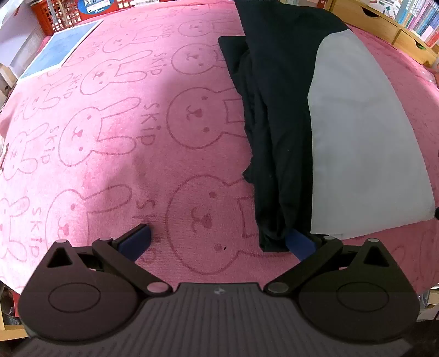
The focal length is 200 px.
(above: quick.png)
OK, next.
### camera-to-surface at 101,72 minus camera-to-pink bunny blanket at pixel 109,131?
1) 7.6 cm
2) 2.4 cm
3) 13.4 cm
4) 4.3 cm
4

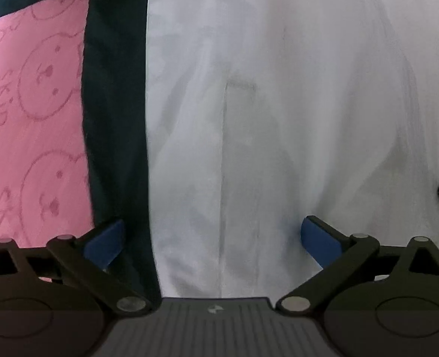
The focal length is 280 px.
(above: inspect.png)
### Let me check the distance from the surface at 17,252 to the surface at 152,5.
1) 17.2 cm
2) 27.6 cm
1

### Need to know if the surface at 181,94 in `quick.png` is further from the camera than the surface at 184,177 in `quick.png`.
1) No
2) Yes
2

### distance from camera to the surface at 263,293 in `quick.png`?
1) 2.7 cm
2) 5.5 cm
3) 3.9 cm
2

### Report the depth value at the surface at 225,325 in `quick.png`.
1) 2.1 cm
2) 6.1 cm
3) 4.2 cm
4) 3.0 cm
3

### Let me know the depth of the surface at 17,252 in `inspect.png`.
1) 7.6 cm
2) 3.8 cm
1

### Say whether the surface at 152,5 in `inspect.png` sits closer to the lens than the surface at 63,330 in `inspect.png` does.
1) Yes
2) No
2

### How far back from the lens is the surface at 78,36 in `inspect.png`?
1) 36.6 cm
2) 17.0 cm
2

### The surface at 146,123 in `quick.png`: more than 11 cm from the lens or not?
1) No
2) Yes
2

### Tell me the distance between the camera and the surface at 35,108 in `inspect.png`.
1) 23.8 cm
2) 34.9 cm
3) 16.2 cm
3

